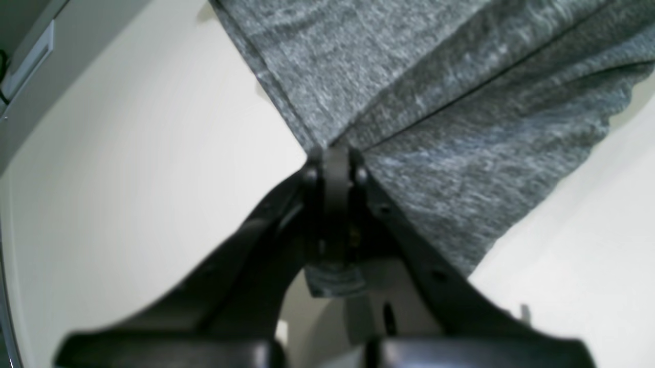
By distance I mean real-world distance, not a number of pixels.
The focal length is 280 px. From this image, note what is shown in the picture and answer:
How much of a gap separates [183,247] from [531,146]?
0.232 m

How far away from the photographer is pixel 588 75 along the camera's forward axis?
12.4 centimetres

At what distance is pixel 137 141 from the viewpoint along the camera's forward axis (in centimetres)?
26.7

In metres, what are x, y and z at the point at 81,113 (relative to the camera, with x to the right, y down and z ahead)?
(-0.300, -0.088, 0.327)

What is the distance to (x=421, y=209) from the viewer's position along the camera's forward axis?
0.137m

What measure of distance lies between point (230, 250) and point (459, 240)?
10.5 centimetres

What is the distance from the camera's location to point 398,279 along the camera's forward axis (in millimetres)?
70

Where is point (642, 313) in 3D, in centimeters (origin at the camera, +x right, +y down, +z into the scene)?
(12.2, 5.0, 10.6)

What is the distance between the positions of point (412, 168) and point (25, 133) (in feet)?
1.760

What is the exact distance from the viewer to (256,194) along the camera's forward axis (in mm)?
195

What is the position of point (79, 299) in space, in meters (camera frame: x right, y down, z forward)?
(-0.234, 0.104, 0.253)

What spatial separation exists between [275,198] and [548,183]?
117 millimetres

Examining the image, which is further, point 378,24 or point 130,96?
point 130,96

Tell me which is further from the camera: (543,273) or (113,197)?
(113,197)

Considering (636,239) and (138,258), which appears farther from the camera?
(138,258)

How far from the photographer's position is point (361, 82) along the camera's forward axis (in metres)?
0.183

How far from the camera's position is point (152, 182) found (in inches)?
9.63

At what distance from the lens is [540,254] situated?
121 mm

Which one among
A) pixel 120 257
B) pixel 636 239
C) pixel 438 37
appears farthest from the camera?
pixel 120 257

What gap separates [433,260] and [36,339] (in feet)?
1.310

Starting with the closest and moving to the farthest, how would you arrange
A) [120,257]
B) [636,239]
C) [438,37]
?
[636,239]
[438,37]
[120,257]

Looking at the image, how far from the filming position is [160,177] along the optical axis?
9.52 inches

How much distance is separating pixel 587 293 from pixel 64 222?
16.89 inches
